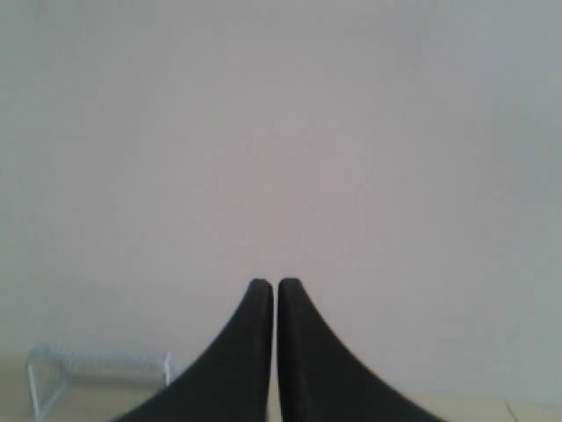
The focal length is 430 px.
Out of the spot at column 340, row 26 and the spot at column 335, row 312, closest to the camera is the spot at column 340, row 26.
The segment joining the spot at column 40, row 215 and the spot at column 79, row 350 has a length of 0.21 m.
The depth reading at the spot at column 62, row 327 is 0.73 m.
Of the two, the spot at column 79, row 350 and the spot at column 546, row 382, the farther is the spot at column 546, row 382.
